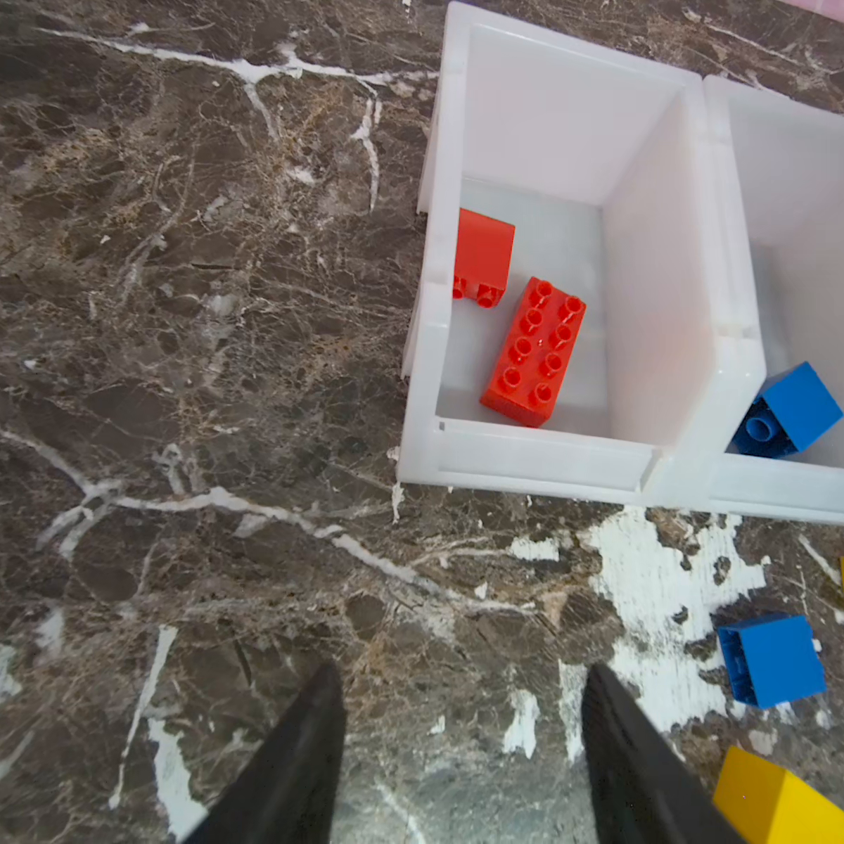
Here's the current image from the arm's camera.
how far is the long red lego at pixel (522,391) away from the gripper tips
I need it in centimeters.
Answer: approximately 14.6cm
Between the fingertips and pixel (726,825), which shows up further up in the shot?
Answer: the fingertips
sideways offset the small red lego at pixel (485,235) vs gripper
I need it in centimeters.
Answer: right by 1.5cm
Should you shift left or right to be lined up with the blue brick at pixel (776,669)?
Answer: right
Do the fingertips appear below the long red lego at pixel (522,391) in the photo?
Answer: yes
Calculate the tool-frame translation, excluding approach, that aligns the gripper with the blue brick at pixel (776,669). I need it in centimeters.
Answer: right by 14.6cm and down by 10.5cm
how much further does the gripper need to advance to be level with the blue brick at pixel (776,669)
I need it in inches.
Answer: approximately 3.3in
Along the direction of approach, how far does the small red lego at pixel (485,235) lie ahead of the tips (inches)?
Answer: approximately 7.7in
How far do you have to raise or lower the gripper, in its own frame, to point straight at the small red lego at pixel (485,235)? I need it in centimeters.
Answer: up by 5.8cm
